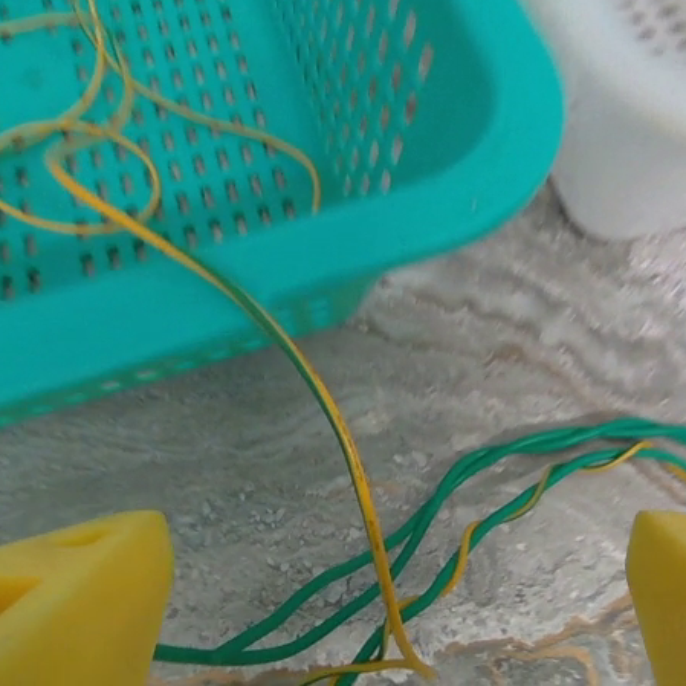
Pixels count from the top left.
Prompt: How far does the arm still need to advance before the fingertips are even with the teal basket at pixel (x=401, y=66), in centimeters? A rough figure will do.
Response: about 9 cm

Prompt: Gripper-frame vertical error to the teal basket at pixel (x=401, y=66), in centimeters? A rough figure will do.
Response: up by 6 cm

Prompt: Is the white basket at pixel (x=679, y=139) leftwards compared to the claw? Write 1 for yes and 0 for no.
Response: 0

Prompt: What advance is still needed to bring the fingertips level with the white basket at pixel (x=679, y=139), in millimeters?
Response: about 43 mm

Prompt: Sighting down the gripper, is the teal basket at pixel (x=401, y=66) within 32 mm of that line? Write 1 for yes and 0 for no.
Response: 0

